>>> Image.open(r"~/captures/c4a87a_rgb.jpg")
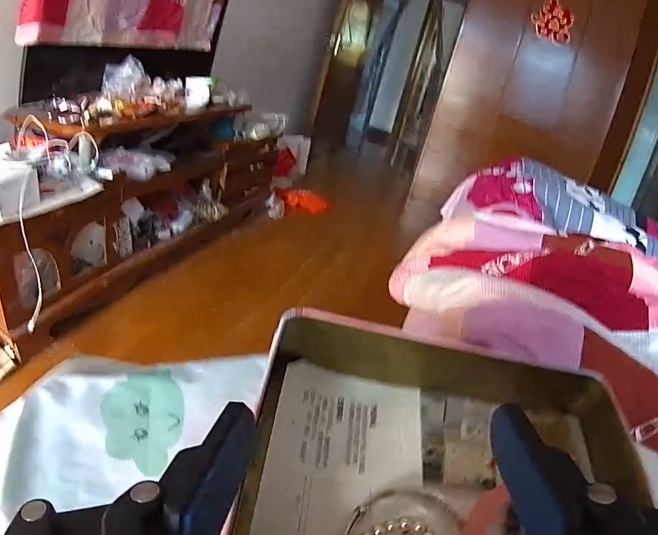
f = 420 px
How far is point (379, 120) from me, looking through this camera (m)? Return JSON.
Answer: {"value_m": 3.92}
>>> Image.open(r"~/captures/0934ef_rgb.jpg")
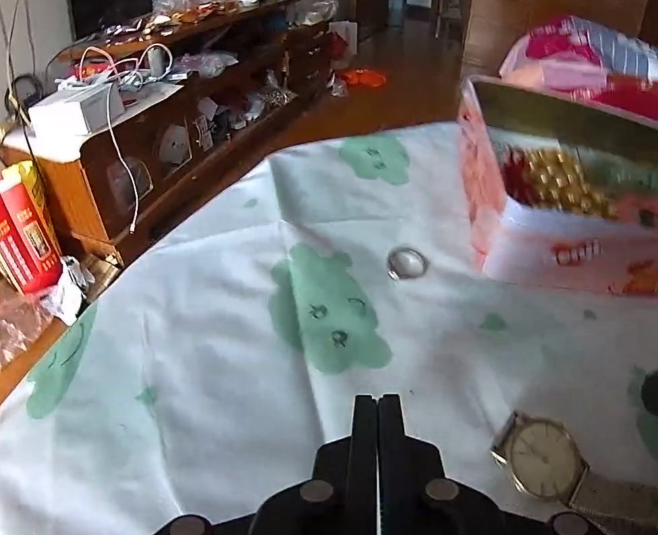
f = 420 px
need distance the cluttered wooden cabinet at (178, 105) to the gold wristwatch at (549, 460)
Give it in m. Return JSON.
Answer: {"value_m": 1.18}
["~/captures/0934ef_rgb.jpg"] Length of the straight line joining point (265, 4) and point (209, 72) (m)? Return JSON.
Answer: {"value_m": 0.37}
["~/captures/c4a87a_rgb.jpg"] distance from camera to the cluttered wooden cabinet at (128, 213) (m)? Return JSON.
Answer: {"value_m": 1.18}
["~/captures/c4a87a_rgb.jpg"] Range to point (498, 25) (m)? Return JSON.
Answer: {"value_m": 2.29}
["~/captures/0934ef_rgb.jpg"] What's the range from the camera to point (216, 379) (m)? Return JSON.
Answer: {"value_m": 0.15}
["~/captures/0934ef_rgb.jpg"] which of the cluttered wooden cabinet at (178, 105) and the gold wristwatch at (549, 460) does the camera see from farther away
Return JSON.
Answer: {"value": "cluttered wooden cabinet"}
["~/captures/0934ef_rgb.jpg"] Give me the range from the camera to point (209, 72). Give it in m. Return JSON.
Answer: {"value_m": 1.12}
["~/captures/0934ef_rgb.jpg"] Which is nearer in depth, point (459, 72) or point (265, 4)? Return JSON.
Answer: {"value": "point (265, 4)"}
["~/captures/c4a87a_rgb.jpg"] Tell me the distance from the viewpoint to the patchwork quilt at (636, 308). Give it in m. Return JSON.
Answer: {"value_m": 0.54}
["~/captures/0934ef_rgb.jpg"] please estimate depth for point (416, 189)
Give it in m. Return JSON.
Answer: {"value_m": 0.24}
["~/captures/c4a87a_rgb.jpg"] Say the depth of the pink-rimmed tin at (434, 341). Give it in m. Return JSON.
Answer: {"value_m": 0.21}
